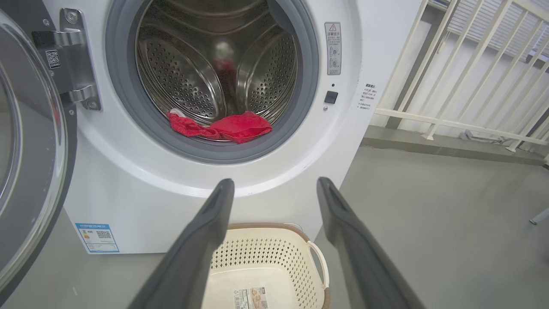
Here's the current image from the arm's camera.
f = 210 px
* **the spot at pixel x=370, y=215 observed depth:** 34.8 inches
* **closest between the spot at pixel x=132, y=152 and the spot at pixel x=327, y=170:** The spot at pixel x=132, y=152
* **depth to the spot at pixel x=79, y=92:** 11.6 inches
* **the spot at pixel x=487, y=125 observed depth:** 71.0 inches
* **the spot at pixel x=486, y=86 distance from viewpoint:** 62.2 inches
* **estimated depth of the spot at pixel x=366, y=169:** 48.1 inches
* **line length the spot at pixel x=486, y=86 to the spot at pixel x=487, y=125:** 16.5 inches
